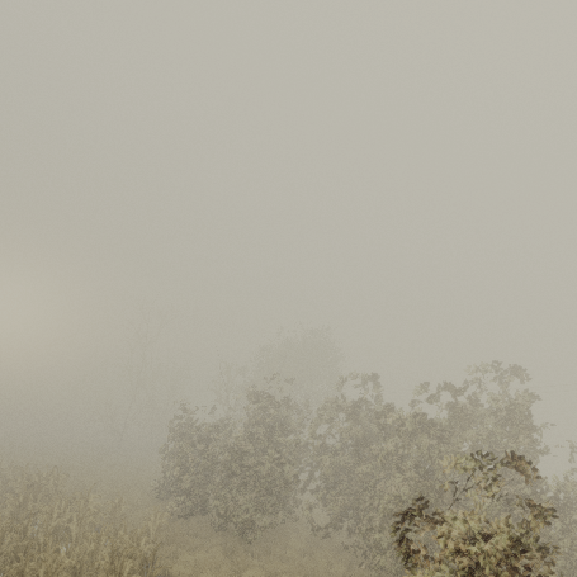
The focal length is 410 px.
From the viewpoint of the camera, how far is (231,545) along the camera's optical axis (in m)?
14.7

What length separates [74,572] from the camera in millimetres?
9817

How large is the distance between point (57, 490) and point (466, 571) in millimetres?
17627

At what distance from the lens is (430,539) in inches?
437

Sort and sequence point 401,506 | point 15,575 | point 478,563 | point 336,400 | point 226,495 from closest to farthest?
point 478,563, point 15,575, point 401,506, point 226,495, point 336,400

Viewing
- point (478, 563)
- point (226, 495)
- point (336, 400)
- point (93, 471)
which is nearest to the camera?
point (478, 563)

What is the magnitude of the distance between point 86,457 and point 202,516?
67.0 feet

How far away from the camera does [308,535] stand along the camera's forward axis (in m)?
16.9

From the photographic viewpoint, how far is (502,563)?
4718 mm

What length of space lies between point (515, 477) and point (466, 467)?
9175 millimetres

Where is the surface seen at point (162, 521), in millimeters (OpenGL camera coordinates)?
(-4175, -7921, -13423)

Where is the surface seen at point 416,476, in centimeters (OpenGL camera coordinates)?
(386, -571, -1182)

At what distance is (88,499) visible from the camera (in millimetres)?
14422

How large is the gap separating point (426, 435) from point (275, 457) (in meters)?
6.14

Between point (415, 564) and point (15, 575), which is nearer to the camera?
point (415, 564)

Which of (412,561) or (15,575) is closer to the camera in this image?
(412,561)

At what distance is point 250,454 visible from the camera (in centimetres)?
1692

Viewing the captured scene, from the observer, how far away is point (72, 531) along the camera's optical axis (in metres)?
12.3

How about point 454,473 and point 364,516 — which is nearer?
point 454,473

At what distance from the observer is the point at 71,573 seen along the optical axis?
9.79 metres
